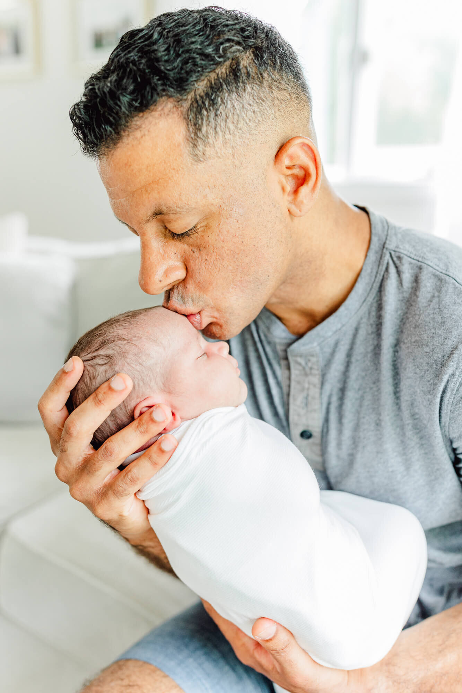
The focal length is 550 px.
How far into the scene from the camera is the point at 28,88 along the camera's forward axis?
322 cm

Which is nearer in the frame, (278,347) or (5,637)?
(278,347)

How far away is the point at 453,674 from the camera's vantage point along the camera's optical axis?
975 millimetres

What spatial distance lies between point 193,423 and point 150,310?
9.4 inches

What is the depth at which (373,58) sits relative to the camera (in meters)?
2.80

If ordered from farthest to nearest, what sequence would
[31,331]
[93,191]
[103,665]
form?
[93,191], [31,331], [103,665]

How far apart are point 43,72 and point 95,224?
0.90 meters

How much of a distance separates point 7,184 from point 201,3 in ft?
5.74

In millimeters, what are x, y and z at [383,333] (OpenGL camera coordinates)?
(306, 27, -1104)

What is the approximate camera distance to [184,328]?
103 cm

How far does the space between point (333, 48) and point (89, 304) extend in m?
1.97

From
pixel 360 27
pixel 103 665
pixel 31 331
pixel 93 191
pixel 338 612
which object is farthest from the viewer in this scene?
pixel 93 191

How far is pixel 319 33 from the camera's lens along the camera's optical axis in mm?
2723

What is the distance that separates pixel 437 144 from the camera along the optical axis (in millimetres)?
2906

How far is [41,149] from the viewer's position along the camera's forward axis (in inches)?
131

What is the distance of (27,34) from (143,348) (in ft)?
9.95

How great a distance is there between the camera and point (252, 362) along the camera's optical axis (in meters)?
1.33

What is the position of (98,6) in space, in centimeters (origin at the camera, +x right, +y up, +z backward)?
(-72, 184, -297)

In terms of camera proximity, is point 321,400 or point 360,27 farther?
point 360,27

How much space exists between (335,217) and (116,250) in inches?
45.1

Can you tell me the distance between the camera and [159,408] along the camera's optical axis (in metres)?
0.88

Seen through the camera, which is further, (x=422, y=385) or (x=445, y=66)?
(x=445, y=66)

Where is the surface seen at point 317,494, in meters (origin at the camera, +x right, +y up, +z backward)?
(0.15, -0.25, -0.93)
